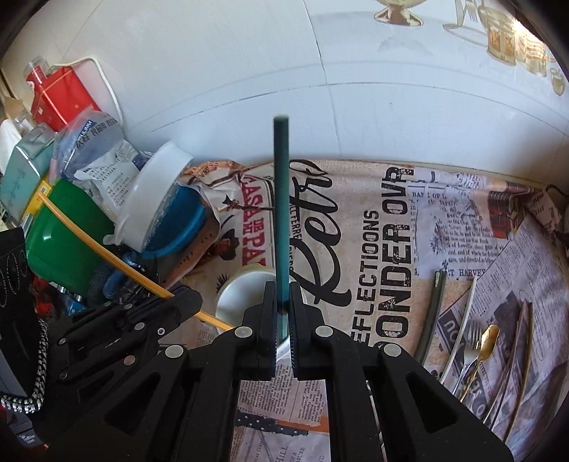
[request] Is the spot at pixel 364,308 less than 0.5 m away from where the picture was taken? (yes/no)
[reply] Yes.
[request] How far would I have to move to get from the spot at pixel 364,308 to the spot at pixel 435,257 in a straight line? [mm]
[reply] 120
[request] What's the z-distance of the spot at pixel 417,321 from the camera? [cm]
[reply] 20.6
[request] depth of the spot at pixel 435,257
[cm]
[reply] 23.5
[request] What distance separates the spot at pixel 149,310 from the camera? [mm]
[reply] 113
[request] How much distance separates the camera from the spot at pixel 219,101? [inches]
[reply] 10.5
